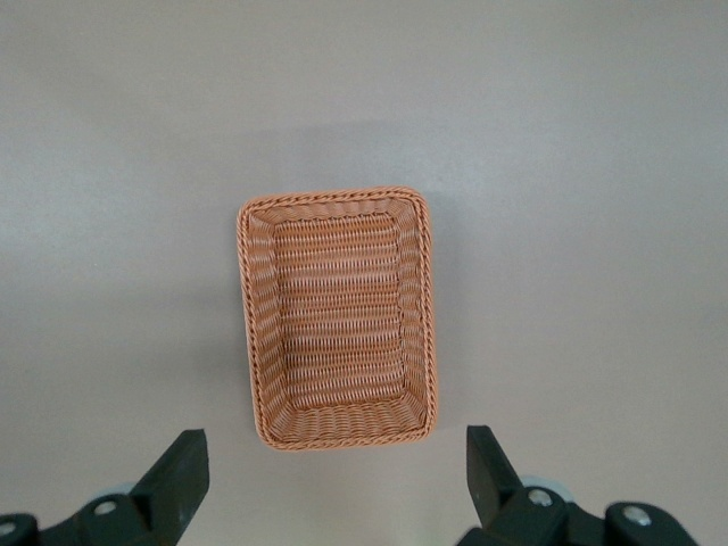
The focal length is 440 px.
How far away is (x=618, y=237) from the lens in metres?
0.618

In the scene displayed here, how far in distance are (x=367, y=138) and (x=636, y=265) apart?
0.421 metres

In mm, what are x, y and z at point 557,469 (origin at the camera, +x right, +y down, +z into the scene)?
(289, 294, 660)

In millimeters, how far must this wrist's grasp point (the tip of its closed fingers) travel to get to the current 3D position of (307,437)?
479

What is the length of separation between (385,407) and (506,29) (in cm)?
55.0

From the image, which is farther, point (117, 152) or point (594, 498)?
point (594, 498)

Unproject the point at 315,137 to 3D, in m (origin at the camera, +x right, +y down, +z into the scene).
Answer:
(-0.070, -0.188, 0.601)

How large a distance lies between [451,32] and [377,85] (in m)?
0.121

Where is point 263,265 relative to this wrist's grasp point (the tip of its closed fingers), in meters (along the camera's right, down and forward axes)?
(-0.128, -0.072, 0.427)

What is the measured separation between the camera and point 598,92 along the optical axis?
1.950ft

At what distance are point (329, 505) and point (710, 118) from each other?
777 millimetres

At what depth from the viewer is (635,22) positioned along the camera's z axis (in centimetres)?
58.4

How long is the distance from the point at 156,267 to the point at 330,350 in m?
0.275

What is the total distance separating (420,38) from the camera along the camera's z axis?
0.586m

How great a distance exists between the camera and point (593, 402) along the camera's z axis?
0.648 metres

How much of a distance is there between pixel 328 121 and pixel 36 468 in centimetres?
67.2

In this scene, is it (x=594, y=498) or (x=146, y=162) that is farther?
(x=594, y=498)

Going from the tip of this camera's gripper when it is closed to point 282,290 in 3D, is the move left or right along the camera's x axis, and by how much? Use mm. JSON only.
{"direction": "left", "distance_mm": 108}

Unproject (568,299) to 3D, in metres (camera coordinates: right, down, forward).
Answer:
(0.289, 0.036, 0.629)

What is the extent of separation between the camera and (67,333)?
0.634 m

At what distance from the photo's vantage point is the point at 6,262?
2.041ft

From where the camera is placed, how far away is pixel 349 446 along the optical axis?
1.955 feet

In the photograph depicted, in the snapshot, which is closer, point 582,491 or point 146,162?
point 146,162

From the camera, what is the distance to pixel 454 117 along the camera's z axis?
59.9 cm

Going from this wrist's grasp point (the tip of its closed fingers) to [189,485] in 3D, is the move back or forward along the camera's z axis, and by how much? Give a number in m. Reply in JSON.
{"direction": "back", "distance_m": 0.031}
